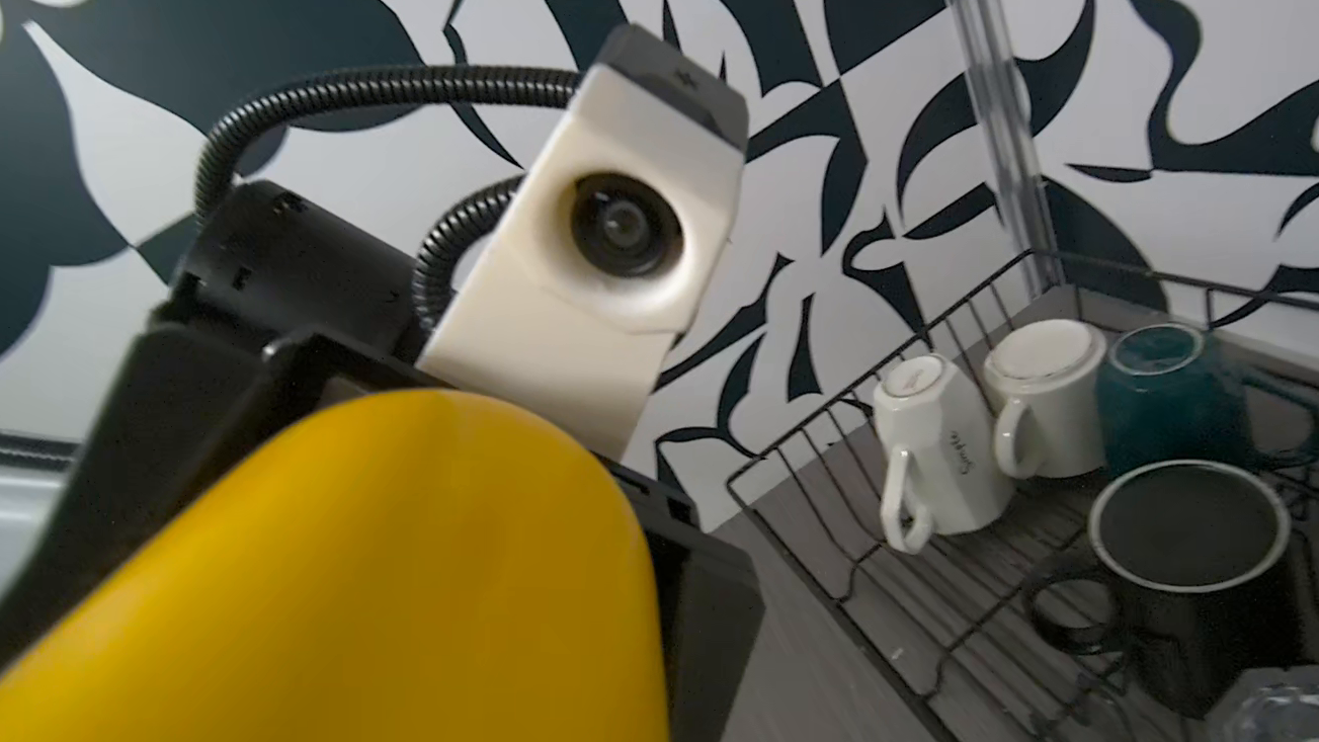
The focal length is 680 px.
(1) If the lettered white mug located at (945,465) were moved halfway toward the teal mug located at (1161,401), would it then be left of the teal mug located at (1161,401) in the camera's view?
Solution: yes
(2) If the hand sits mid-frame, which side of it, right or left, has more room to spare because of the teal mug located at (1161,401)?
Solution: left
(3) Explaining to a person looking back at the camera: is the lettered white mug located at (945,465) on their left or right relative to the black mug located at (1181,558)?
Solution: right
